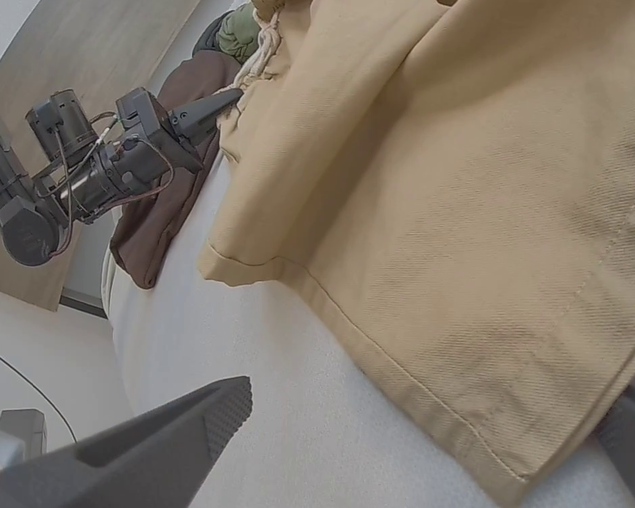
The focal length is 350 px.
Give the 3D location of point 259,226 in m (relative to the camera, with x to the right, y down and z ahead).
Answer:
(-0.023, -0.011, 0.144)

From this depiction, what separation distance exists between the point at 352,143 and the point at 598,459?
0.140 m

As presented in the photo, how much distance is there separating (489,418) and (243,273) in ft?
0.371

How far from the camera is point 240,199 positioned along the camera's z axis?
0.141 metres

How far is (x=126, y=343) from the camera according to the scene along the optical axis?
0.449 metres

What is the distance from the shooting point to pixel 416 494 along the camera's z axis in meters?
0.089

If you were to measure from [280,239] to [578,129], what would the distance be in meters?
0.121

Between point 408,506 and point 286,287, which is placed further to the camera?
point 286,287

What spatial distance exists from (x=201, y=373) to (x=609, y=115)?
25.3cm

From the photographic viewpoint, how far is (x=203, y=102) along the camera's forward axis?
0.331m

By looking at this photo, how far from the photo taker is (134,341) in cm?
41.5

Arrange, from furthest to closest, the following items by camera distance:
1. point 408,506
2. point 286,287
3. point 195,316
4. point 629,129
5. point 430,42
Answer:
point 195,316, point 286,287, point 430,42, point 408,506, point 629,129

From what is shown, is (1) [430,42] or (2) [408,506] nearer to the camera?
(2) [408,506]

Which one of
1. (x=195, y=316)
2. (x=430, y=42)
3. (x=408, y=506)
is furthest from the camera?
(x=195, y=316)

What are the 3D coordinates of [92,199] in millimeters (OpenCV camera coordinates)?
(-231, -47, 336)

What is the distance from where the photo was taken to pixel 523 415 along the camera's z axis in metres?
0.072

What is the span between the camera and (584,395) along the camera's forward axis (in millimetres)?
61

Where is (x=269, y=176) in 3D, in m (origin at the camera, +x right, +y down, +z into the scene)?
(-0.019, -0.030, 0.136)

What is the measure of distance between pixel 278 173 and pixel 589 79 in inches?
4.52

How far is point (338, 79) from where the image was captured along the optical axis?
127 mm

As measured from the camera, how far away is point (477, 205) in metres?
0.099

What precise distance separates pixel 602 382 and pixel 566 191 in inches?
1.98
